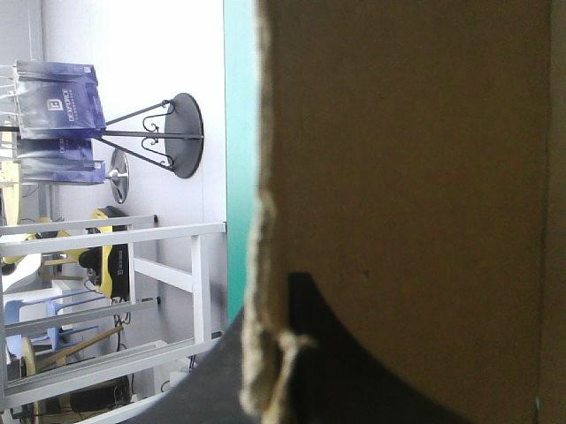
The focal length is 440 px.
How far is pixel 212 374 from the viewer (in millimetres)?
72

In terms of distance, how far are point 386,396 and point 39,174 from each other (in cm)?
345.3

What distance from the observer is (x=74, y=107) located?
10.083 feet

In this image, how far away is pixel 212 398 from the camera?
0.064m

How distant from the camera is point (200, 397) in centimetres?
6.5

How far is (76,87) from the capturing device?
3.083 metres

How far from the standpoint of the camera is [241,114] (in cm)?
59.3

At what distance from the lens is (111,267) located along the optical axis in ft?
12.368

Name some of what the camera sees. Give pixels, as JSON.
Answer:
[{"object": "box", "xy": [407, 177]}]

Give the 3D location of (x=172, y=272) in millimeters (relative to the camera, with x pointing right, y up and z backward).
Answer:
(-754, -579, -3081)

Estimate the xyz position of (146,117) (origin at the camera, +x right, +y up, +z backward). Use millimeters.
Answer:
(-1095, 598, -3614)

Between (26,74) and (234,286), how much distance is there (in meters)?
2.928

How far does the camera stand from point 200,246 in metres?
2.716
